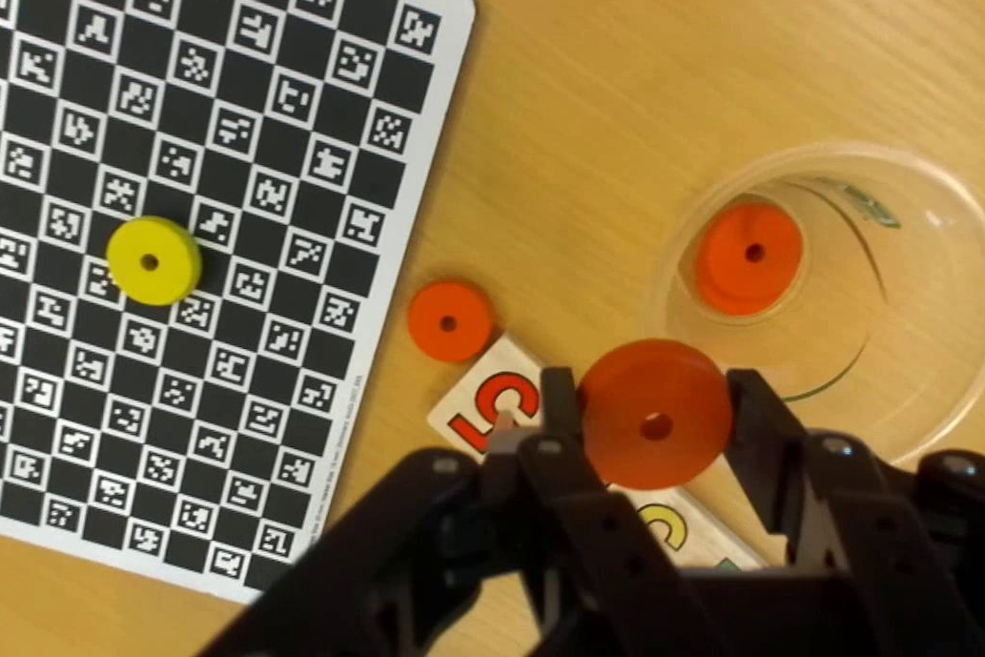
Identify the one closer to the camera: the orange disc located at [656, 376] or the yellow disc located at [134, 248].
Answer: The orange disc is closest.
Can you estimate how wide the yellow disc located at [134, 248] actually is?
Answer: It's about 1.5 in across.
